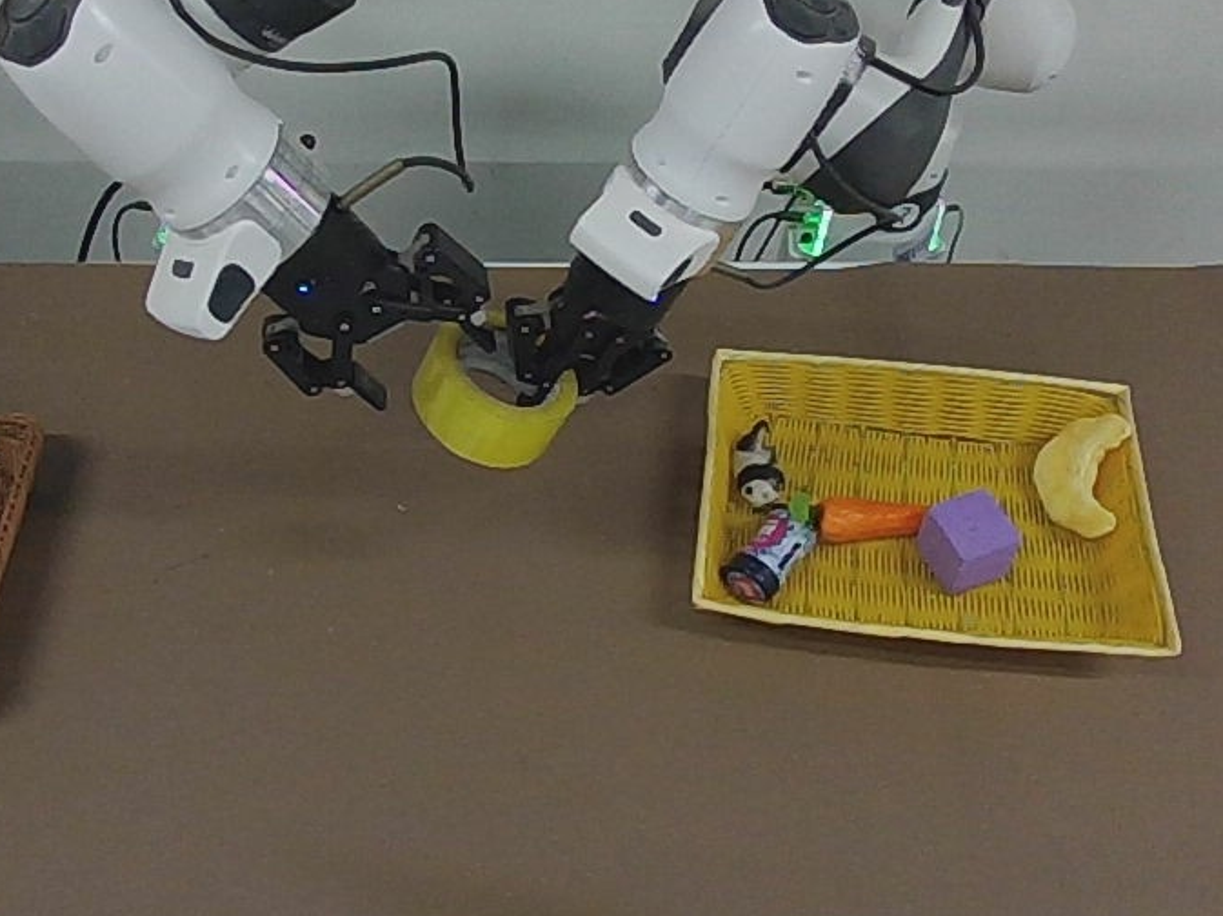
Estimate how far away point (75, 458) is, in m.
1.082
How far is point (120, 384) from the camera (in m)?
1.139
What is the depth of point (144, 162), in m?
0.568
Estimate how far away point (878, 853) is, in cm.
86.8
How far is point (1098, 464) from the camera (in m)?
1.019
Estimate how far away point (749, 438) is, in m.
1.066
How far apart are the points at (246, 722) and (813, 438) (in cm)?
59.3
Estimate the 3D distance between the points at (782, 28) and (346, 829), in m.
0.652
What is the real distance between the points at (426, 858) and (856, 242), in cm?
90.9
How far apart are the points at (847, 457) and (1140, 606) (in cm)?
28.1
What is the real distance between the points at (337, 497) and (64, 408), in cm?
30.2
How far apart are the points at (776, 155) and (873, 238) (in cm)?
76.1
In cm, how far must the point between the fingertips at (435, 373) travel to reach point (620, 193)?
18.8
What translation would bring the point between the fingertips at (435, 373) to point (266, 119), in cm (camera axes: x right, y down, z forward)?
-7.3, -11.7, -19.3
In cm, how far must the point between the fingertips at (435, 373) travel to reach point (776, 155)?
27.3
